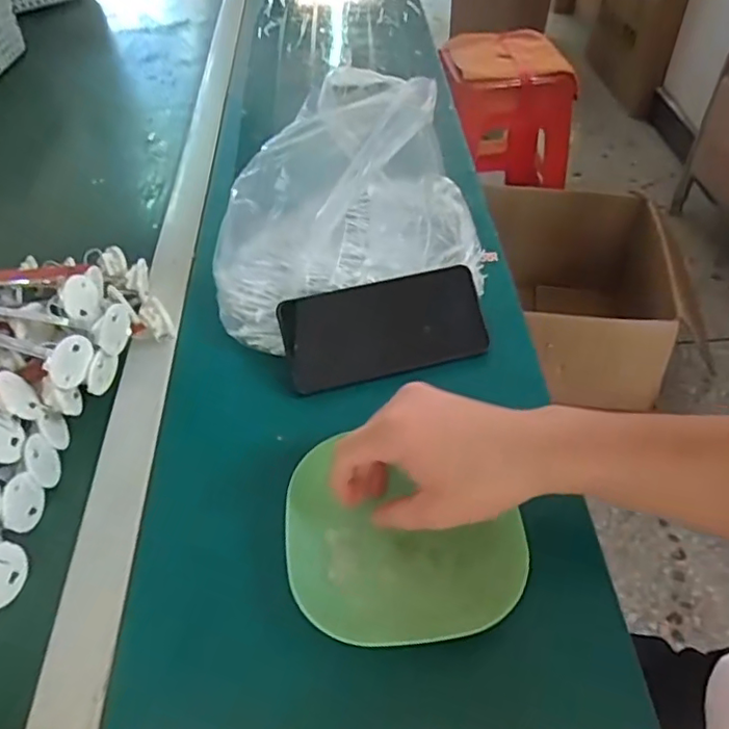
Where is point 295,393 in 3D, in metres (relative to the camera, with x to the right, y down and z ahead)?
(-0.054, 0.023, 0.477)

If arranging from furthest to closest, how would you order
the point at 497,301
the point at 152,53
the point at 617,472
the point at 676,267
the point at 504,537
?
the point at 676,267
the point at 152,53
the point at 497,301
the point at 504,537
the point at 617,472

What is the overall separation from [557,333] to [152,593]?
0.951m

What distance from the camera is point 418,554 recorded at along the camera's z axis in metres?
0.382

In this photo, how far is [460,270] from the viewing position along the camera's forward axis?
0.512 meters

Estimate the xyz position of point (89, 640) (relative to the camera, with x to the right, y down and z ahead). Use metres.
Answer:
(-0.165, 0.165, 0.367)

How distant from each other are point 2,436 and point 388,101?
40.7 centimetres

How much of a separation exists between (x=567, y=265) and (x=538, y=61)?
50.2 centimetres

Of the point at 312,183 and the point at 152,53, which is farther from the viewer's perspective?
the point at 152,53

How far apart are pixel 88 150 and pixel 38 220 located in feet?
0.642

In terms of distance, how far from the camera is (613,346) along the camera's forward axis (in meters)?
1.176

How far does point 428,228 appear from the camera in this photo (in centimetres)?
55.1

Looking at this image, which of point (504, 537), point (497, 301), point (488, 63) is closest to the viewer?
point (504, 537)

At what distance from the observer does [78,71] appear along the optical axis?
3.837 feet

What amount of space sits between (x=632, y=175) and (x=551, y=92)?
0.868 metres

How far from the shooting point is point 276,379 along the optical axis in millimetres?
486

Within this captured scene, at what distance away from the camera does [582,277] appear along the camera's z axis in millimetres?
1620

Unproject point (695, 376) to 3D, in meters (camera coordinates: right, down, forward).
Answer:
(0.847, 0.032, 1.539)

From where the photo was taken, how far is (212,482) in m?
0.438

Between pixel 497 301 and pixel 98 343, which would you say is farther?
pixel 497 301

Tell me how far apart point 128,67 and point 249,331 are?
0.801 metres

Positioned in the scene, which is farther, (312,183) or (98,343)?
(312,183)

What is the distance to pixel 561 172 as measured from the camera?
5.934 ft
